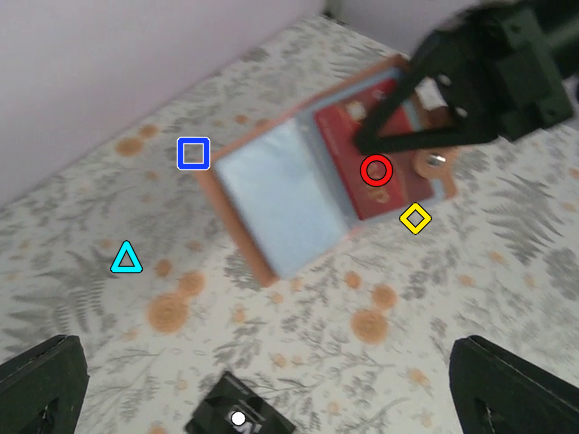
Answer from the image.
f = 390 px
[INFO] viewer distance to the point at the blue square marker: 0.56 meters
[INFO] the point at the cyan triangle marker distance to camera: 0.45 meters
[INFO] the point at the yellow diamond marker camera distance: 0.53 meters
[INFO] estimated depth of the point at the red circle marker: 0.27 meters
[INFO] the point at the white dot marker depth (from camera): 0.37 meters
